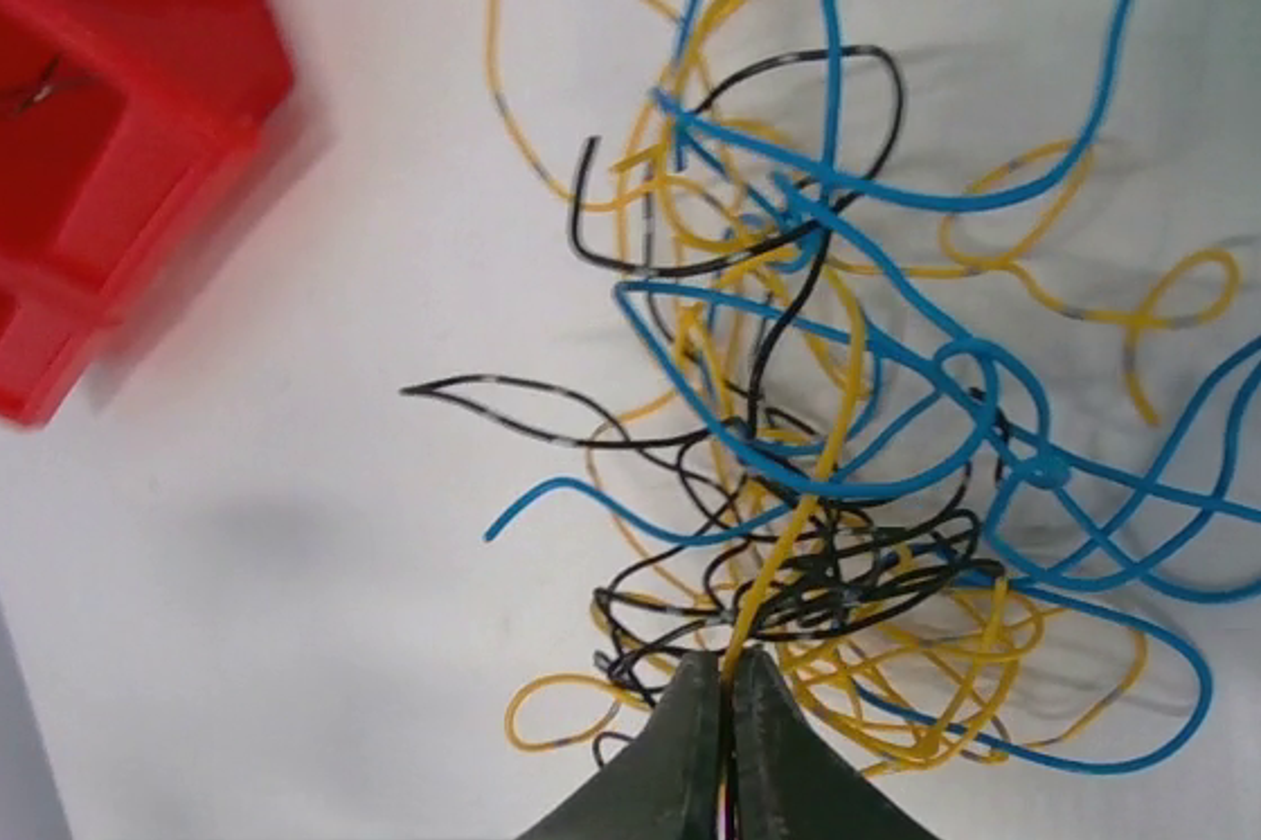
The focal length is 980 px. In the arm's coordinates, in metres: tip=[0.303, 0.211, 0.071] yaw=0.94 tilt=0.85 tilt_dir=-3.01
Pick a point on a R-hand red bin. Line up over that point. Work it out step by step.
R-hand red bin: at (25, 133)
Going straight down, the gripper lands at: (874, 591)
Gap right in the picture ≈ -0.303 m
Gap up in the picture ≈ 0.097 m
Picture right, in the arm's axes = (cos(yaw), sin(yaw)) = (cos(0.94), sin(0.94)) = (0.590, 0.808)
Picture up, in the arm's axes = (-sin(yaw), cos(yaw)) = (-0.808, 0.590)
Move = gap right × picture right + gap up × picture up = -0.303 × (0.590, 0.808) + 0.097 × (-0.808, 0.590) = (-0.257, -0.188) m
New position = tip + move = (0.303, 0.211) + (-0.257, -0.188) = (0.046, 0.023) m
Length of the move = √((-0.257)² + (-0.188)²) = 0.318 m
Lined up before moving (within 0.02 m)? 0.318 ≥ 0.02, so no
